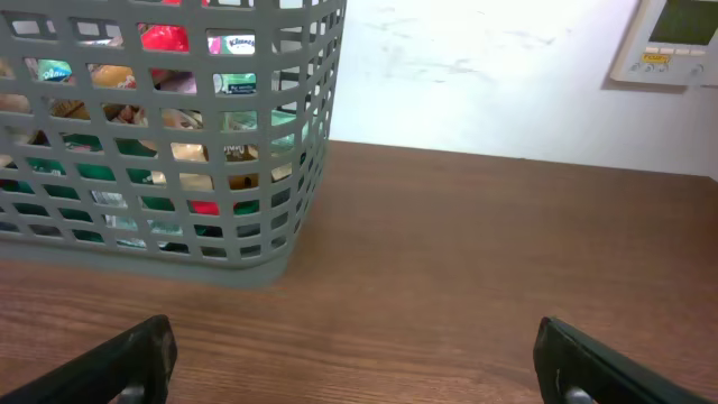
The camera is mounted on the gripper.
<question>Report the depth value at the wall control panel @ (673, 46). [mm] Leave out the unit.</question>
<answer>502</answer>
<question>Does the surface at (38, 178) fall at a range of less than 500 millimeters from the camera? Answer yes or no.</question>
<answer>yes</answer>
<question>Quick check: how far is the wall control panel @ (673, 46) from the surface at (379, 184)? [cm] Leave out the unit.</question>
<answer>45</answer>
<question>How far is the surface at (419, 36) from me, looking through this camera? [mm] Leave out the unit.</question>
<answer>533</answer>
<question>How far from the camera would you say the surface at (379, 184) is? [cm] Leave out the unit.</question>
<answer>51</answer>
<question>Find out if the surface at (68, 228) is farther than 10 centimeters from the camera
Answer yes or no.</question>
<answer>yes</answer>
